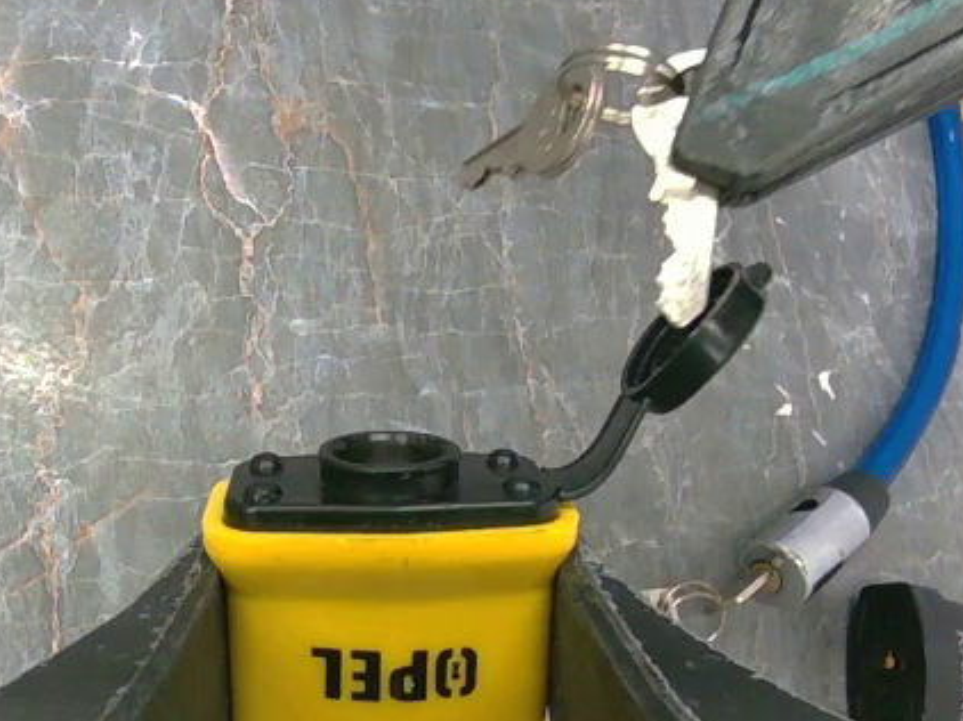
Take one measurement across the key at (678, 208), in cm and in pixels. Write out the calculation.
Real size: about 3.8 cm
Edges: (665, 62), (689, 323)
Size in pixels = sqrt((689 - 665)^2 + (323 - 62)^2) = 262 px
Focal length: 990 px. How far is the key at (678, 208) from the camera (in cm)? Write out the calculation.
Depth = focal length * real size / size in pixels = 990 * 3.8 / 262 = 14.4 cm
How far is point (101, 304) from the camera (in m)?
0.257
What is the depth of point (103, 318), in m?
0.256
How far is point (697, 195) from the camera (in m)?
0.138
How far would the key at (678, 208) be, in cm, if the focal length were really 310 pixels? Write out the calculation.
Depth = focal length * real size / size in pixels = 310 * 3.8 / 262 = 4.5 cm
